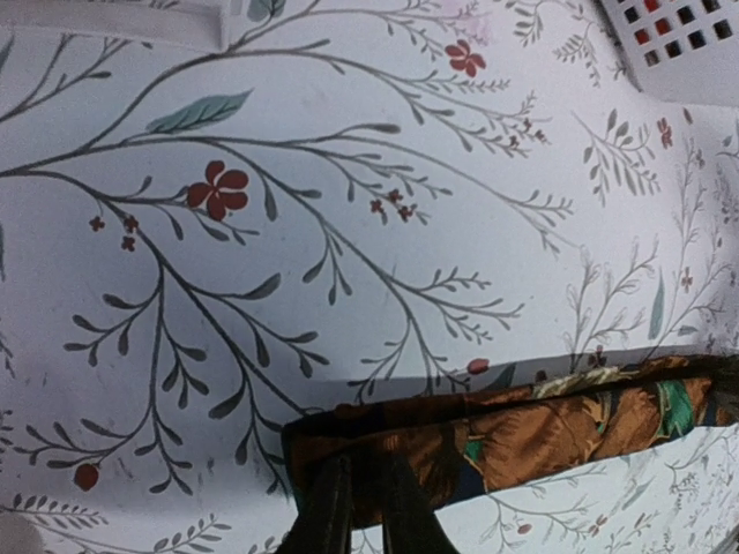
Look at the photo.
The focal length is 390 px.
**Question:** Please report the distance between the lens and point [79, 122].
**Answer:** 3.3 in.

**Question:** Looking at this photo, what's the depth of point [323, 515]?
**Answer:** 2.6 in.

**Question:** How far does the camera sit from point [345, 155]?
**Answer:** 4.2 in.

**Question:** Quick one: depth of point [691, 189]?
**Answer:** 6.5 in.

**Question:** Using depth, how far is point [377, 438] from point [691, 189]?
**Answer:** 8.3 in.

